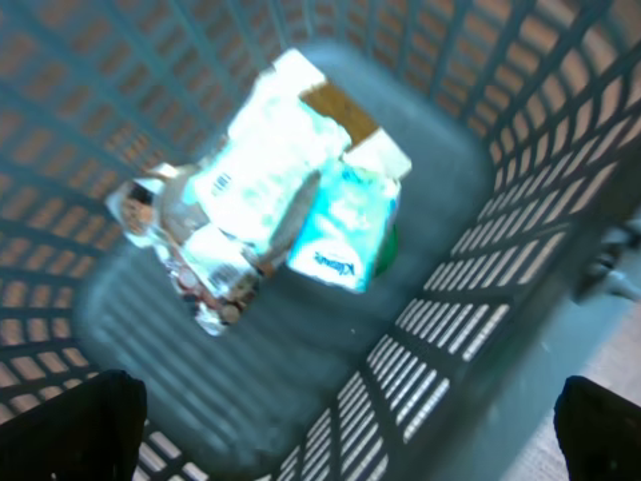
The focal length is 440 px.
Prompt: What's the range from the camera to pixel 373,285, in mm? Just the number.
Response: 368

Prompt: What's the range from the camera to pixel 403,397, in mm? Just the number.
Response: 195

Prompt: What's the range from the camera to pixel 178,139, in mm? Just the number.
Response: 362

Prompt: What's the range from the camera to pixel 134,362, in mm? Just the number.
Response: 376

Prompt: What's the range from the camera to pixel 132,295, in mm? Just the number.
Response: 385

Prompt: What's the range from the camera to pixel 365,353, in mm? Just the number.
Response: 356

